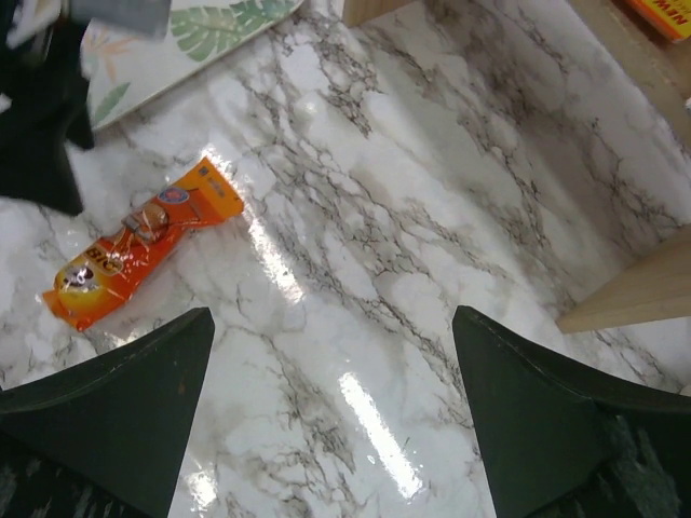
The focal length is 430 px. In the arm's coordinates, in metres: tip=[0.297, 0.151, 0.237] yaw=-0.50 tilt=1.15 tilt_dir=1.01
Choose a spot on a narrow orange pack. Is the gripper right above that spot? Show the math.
Narrow orange pack: at (104, 275)
Spot straight below the gripper: (303, 355)
Error right in the picture ≈ -0.157 m
Error up in the picture ≈ 0.059 m
Picture right, in the arm's axes = (cos(yaw), sin(yaw)) = (cos(-0.50), sin(-0.50)) = (0.878, -0.479)
Picture up, in the arm's axes = (-sin(yaw), cos(yaw)) = (0.479, 0.878)
Move = error right * picture right + error up * picture up = -0.157 * (0.878, -0.479) + 0.059 * (0.479, 0.878) = (-0.110, 0.127) m
New position = tip + move = (0.297, 0.151) + (-0.110, 0.127) = (0.187, 0.278) m
Length of the move = sqrt((-0.110)^2 + 0.127^2) = 0.168 m
Lined up (within 0.02 m)? 0.168 >= 0.02, so no
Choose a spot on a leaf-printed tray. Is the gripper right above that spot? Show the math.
Leaf-printed tray: at (131, 69)
Spot straight below the gripper: (303, 355)
Error right in the picture ≈ -0.173 m
Error up in the picture ≈ 0.271 m
Picture right, in the arm's axes = (cos(yaw), sin(yaw)) = (cos(-0.50), sin(-0.50)) = (0.878, -0.479)
Picture up, in the arm's axes = (-sin(yaw), cos(yaw)) = (0.479, 0.878)
Move = error right * picture right + error up * picture up = -0.173 * (0.878, -0.479) + 0.271 * (0.479, 0.878) = (-0.022, 0.321) m
New position = tip + move = (0.297, 0.151) + (-0.022, 0.321) = (0.275, 0.472) m
Length of the move = sqrt((-0.022)^2 + 0.321^2) = 0.322 m
Lined up (within 0.02 m)? 0.322 >= 0.02, so no
